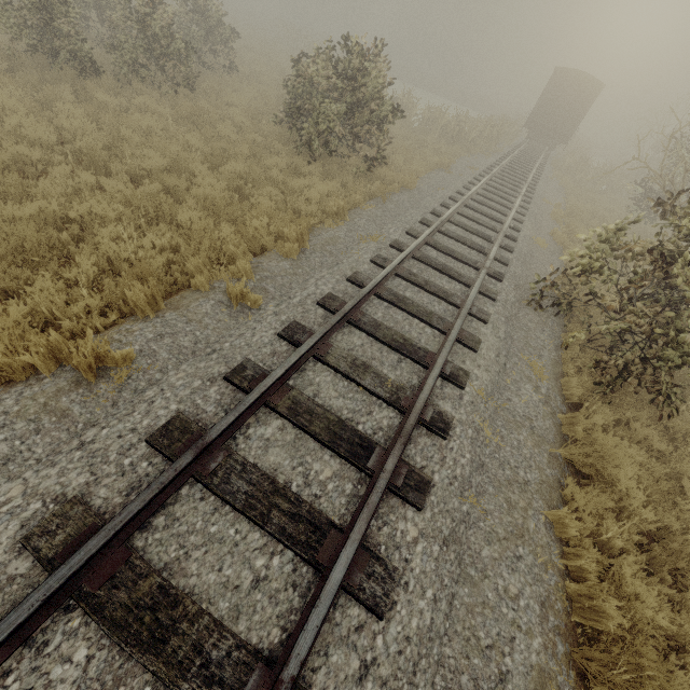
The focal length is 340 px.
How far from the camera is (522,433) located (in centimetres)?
480

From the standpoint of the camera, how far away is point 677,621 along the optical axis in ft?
12.1

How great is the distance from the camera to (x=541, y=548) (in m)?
3.74

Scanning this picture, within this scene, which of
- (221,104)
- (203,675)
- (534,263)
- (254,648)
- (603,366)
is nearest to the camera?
(203,675)

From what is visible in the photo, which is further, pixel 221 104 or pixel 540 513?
pixel 221 104

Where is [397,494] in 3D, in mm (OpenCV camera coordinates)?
(521, 1488, 3438)

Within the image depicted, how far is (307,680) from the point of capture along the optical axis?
2340 millimetres

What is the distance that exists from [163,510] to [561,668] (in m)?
3.77

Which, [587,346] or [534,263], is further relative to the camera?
[534,263]

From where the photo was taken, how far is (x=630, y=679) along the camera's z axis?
299cm

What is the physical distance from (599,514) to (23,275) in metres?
8.30

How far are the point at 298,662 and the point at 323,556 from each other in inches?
27.5

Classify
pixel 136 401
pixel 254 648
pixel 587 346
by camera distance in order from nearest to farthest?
pixel 254 648 < pixel 136 401 < pixel 587 346

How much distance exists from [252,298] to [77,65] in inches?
447

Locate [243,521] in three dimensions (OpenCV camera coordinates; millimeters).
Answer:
(-861, 1489, 2914)

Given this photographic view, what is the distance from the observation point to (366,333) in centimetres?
512

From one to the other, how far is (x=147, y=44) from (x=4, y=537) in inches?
576

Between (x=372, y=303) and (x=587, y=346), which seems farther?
(x=587, y=346)

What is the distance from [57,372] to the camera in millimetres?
3592

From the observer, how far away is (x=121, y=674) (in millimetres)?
2131

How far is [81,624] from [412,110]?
25.3m

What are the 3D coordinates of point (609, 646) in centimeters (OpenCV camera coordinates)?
(262, 298, 341)

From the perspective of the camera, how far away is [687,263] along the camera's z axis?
5.21 metres
